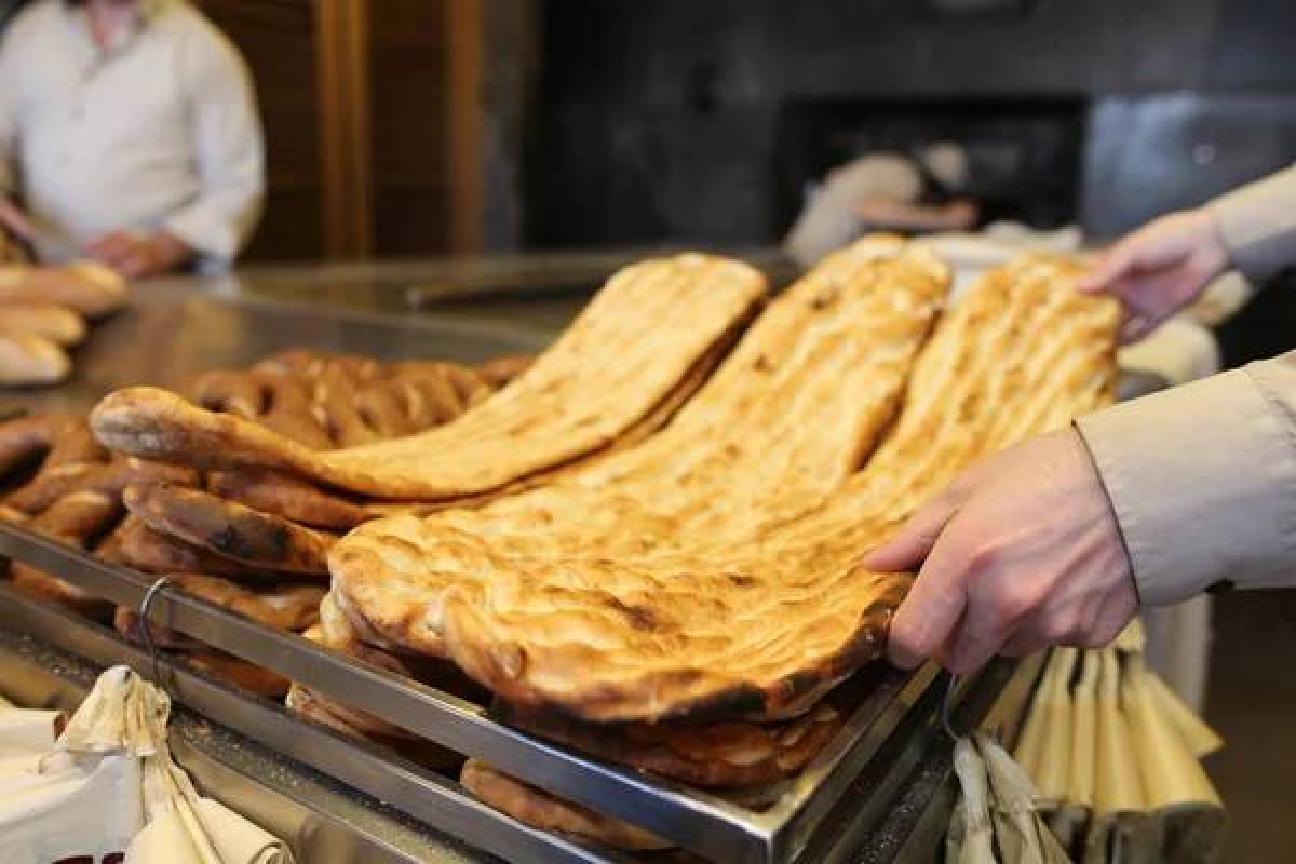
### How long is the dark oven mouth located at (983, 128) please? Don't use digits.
Three feet

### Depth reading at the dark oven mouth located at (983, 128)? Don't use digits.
Thirteen feet

